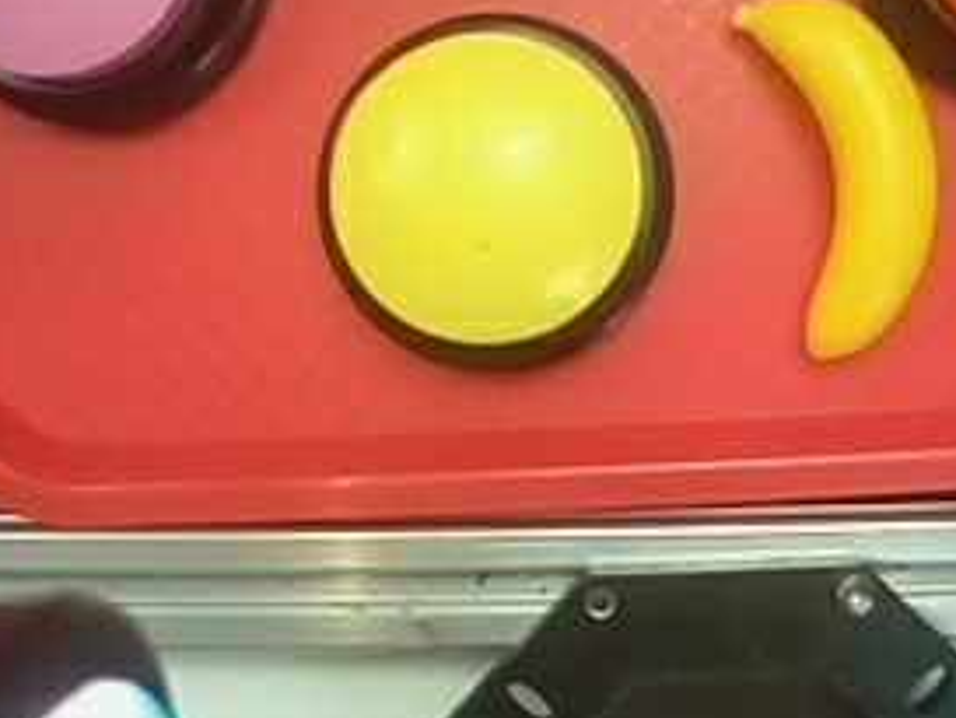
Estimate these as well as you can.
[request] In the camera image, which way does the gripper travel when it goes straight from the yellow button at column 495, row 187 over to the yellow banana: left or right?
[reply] right
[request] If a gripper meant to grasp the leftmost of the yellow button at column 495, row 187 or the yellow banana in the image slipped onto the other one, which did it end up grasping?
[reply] the yellow banana
